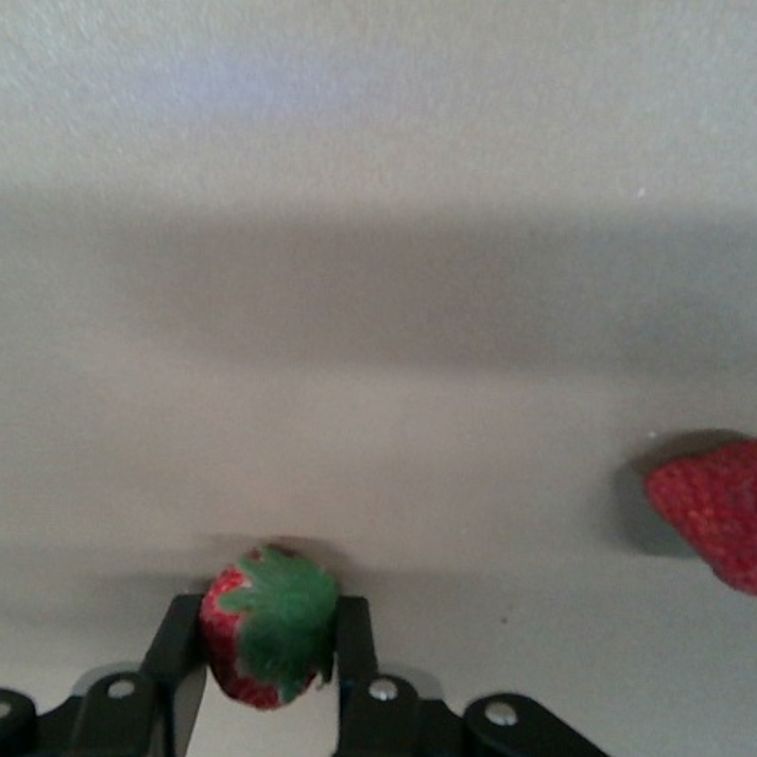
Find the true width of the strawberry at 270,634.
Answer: 2.9 centimetres
